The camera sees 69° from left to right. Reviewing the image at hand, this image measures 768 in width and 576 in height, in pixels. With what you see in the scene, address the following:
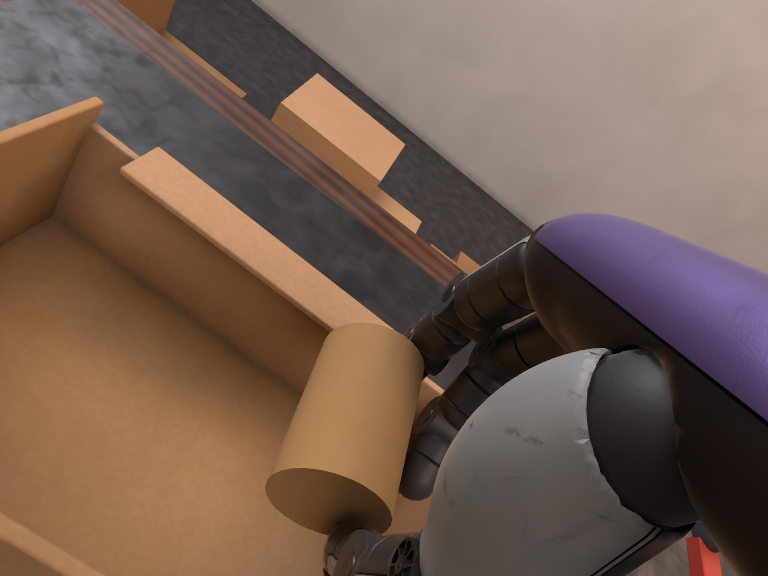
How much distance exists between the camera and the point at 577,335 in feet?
0.516

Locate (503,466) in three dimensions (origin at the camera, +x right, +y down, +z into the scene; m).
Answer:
(0.028, 0.042, 0.130)

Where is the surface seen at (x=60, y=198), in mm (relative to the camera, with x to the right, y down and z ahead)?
(-266, -74, 457)

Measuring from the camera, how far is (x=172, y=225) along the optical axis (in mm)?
446

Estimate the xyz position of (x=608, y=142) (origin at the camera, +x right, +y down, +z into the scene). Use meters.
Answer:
(0.927, -0.601, 2.296)

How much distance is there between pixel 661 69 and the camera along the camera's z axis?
2.079 m

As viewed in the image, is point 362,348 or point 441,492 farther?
point 362,348

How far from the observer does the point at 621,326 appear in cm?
13.4

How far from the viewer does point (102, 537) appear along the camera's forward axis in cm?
34.7

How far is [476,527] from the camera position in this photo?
0.136m

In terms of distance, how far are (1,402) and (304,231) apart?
14.48 inches

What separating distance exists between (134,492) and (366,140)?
127.6 centimetres

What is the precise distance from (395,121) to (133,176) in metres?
2.211

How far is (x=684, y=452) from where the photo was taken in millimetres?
105

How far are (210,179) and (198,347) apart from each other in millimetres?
229

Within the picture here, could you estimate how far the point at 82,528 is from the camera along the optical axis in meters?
0.343

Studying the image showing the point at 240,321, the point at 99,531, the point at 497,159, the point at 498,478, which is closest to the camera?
the point at 498,478

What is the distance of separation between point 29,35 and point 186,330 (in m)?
0.388

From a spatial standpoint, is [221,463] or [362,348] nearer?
[362,348]

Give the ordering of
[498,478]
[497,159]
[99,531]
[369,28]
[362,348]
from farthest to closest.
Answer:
[497,159] → [369,28] → [99,531] → [362,348] → [498,478]

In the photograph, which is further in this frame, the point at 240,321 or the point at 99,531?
the point at 240,321

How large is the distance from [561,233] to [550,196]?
8.078 ft

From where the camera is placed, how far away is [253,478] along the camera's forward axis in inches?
17.14
